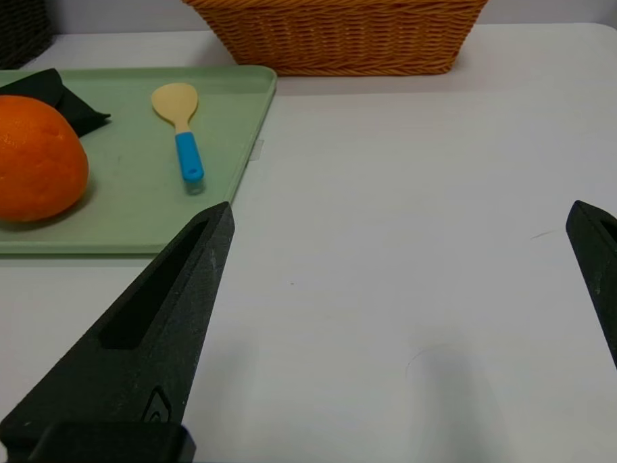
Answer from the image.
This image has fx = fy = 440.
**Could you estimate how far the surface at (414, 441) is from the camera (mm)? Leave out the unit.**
178

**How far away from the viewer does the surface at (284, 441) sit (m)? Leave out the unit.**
0.187

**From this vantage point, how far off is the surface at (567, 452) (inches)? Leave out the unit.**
6.5

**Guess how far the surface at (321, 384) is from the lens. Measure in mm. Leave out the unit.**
203

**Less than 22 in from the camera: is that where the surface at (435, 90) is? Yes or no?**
yes

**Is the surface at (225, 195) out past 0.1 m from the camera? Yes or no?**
yes

